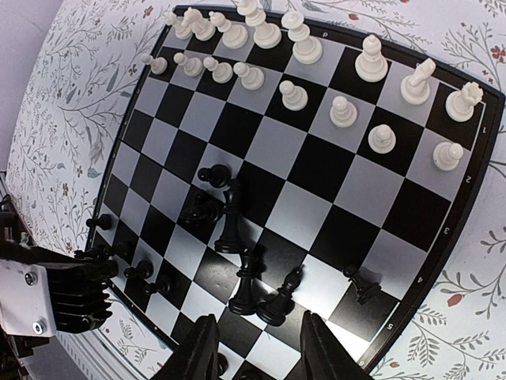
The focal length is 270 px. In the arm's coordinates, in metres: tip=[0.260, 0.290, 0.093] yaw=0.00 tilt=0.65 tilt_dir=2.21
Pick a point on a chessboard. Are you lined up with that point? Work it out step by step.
Chessboard: pixel (329, 203)
Where the gripper would land if lowered vertically: (301, 283)
Error right in the picture ≈ 0.016 m
Error up in the picture ≈ 0.046 m
Picture right, in the arm's axes = (cos(yaw), sin(yaw)) = (cos(0.00), sin(0.00)) = (1.000, 0.000)
Picture up, in the arm's axes = (-sin(yaw), cos(yaw)) = (0.000, 1.000)
Move = error right * picture right + error up * picture up = 0.016 * (1.000, 0.000) + 0.046 * (0.000, 1.000) = (0.016, 0.046) m
Target = tip + move = (0.260, 0.290) + (0.016, 0.046) = (0.276, 0.336) m
Distance to move = sqrt(0.016^2 + 0.046^2) = 0.049 m
Lined up (within 0.02 m)? 0.049 >= 0.02, so no
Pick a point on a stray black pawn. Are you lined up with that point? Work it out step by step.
Stray black pawn: pixel (366, 289)
Where the gripper would land if lowered vertically: (301, 283)
Error right in the picture ≈ 0.038 m
Error up in the picture ≈ -0.001 m
Picture right, in the arm's axes = (cos(yaw), sin(yaw)) = (cos(0.00), sin(0.00)) = (1.000, 0.000)
Picture up, in the arm's axes = (-sin(yaw), cos(yaw)) = (0.000, 1.000)
Move = error right * picture right + error up * picture up = 0.038 * (1.000, 0.000) + (-0.001) * (0.000, 1.000) = (0.038, -0.001) m
Target = tip + move = (0.260, 0.290) + (0.038, -0.001) = (0.298, 0.289) m
Distance to move = sqrt(0.038^2 + (-0.001)^2) = 0.038 m
Lined up (within 0.02 m)? 0.038 >= 0.02, so no
